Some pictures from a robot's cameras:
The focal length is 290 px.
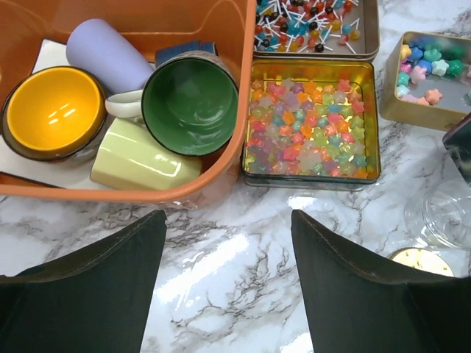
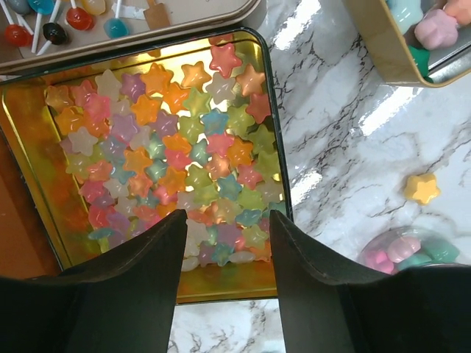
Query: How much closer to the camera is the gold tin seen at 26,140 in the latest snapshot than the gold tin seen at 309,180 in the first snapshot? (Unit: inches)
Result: 6.3 inches
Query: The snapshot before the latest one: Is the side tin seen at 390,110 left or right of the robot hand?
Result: right
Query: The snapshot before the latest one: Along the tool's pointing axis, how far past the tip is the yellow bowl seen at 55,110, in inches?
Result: 8.9 inches
